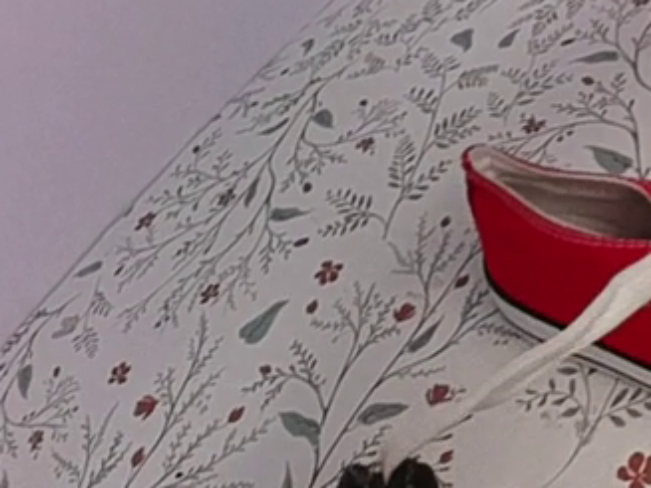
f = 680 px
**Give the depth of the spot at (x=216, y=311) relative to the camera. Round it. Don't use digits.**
thirty-nine centimetres

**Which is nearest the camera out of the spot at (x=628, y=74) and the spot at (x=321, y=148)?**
the spot at (x=628, y=74)

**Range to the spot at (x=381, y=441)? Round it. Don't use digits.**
twenty-eight centimetres

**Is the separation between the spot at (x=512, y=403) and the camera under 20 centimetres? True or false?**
false

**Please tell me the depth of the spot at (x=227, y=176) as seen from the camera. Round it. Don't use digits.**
forty-nine centimetres

